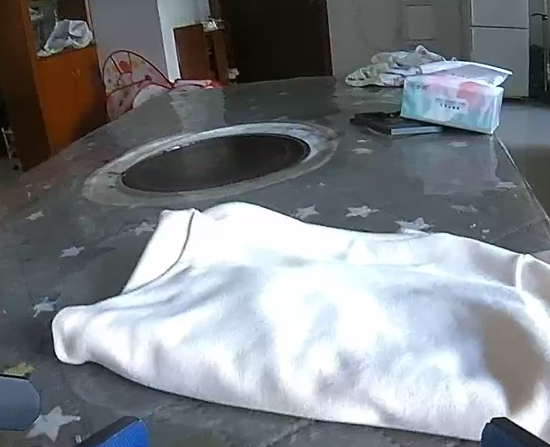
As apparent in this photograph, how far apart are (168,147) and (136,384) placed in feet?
1.688

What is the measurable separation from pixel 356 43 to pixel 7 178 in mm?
3097

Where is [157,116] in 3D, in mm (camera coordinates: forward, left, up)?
(970, 227, 209)

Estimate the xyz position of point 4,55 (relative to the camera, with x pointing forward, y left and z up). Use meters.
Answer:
(3.128, 1.892, 1.225)

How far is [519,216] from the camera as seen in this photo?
0.386 m

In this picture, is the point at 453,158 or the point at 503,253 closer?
the point at 503,253

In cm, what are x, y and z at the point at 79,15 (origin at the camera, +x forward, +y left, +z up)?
(368.9, 156.7, 169.7)

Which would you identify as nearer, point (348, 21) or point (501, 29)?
point (501, 29)

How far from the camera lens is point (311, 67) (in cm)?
457.0

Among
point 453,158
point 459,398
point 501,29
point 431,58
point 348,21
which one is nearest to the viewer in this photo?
point 459,398

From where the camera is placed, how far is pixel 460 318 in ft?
0.769

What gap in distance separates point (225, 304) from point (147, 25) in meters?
3.940

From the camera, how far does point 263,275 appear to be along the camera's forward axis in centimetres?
28.5

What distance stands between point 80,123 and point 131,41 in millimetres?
754

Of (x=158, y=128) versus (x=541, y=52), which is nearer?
(x=158, y=128)

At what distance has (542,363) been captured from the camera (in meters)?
0.181

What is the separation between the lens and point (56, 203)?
22.79 inches

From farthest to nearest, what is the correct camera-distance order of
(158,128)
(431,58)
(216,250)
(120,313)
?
(431,58) > (158,128) > (216,250) > (120,313)

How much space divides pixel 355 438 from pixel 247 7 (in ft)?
15.659

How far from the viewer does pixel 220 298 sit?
26.8 cm

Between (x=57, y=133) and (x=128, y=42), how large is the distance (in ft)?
3.063

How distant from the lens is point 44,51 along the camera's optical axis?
11.181 ft

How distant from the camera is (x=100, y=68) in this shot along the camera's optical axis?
12.711ft
